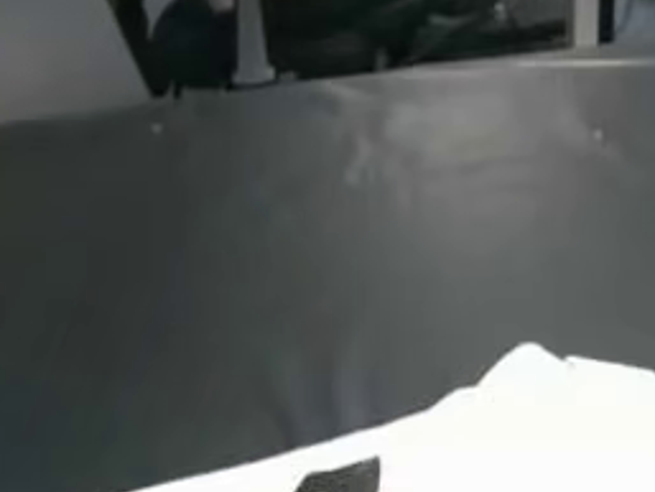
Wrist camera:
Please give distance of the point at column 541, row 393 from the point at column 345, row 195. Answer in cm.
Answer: 20 centimetres
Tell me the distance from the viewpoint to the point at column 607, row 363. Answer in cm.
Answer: 35 centimetres
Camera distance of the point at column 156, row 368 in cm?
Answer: 41 centimetres
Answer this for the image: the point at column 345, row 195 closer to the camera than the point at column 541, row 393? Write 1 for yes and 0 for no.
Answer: 0
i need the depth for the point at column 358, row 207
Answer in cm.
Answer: 48 centimetres
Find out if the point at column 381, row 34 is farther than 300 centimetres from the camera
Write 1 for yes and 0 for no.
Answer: 0
